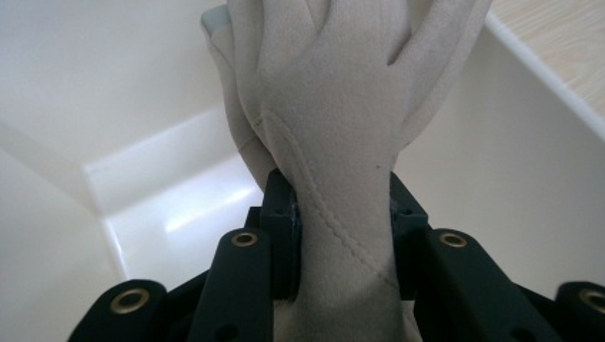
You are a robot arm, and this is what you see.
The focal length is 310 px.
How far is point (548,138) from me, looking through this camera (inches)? 10.5 inches
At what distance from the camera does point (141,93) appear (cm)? 21.4 centimetres
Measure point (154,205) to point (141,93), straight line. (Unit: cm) 8.2 centimetres
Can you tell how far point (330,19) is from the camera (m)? 0.095 metres
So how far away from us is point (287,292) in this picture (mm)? 79 millimetres
